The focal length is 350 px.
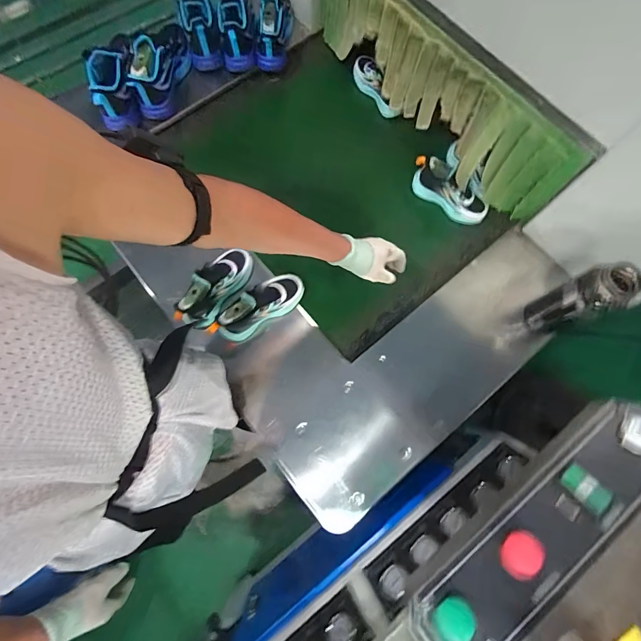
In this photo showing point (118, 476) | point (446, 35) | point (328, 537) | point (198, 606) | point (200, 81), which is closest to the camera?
point (118, 476)

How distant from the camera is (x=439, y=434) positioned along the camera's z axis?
2.349 feet

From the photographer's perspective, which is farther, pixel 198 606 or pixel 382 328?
pixel 198 606

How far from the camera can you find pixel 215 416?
1.878 feet

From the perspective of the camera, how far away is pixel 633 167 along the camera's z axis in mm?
603

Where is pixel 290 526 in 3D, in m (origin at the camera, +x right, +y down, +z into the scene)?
(-0.113, 0.769, 1.311)

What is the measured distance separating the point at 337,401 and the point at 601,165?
2.183 ft

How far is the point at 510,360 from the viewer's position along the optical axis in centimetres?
79.5

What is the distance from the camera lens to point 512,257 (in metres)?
0.807

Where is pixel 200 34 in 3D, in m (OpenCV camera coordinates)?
(-0.292, -0.695, 0.854)

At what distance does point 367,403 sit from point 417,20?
2.603 feet

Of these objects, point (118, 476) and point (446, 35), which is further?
point (446, 35)

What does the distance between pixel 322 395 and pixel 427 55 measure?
0.767m

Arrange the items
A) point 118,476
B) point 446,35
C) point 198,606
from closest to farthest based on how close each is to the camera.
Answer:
point 118,476 → point 446,35 → point 198,606

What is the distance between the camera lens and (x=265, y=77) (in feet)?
3.198

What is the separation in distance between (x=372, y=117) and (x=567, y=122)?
484 mm

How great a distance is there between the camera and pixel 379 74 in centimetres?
88.2

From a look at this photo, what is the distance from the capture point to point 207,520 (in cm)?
136.2

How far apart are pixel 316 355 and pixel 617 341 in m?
0.877

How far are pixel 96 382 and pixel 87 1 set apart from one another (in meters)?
1.270

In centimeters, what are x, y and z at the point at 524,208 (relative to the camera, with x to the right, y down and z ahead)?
(47.0, -25.7, 80.8)

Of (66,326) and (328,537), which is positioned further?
(328,537)

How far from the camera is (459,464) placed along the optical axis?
818 millimetres
